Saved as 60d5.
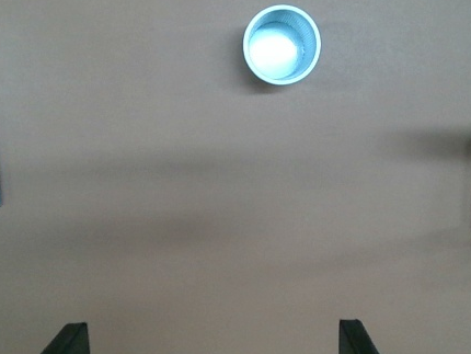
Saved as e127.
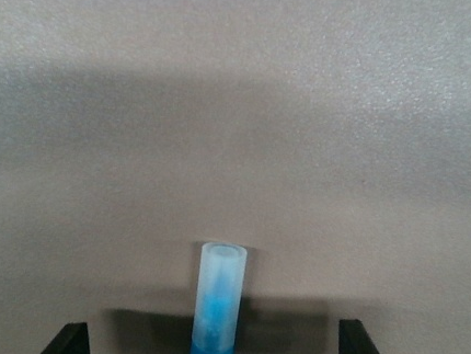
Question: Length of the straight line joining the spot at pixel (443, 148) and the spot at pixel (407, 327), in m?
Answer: about 0.066m

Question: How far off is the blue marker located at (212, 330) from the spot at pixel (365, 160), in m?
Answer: about 0.078m

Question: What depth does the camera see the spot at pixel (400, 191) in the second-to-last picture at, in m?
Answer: about 0.616m

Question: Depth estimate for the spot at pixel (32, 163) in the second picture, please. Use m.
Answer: about 0.146m

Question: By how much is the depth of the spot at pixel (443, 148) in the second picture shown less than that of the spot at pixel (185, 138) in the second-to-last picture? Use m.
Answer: 0.467m

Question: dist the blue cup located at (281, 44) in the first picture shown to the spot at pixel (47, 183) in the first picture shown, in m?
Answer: about 0.392m

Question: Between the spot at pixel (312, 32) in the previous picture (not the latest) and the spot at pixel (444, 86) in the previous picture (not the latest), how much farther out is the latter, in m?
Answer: about 0.080m

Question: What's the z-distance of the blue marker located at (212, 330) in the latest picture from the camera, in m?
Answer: about 0.147m

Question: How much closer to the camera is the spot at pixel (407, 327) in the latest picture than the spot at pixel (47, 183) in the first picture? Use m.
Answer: 0.470m

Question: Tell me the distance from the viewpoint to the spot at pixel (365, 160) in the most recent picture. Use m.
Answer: about 0.142m

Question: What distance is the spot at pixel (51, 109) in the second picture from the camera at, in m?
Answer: about 0.142m

